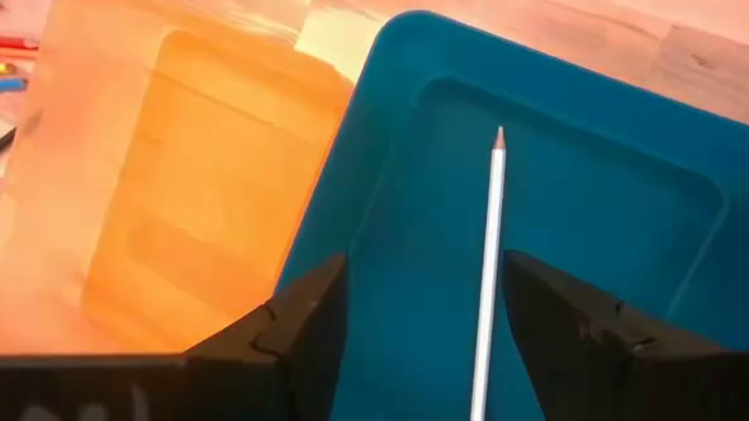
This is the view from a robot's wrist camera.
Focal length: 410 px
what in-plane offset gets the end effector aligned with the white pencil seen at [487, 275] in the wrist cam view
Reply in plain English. Adjust 46 mm to the right and 67 mm down.
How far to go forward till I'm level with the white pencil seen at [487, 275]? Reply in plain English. Around 104 mm forward.
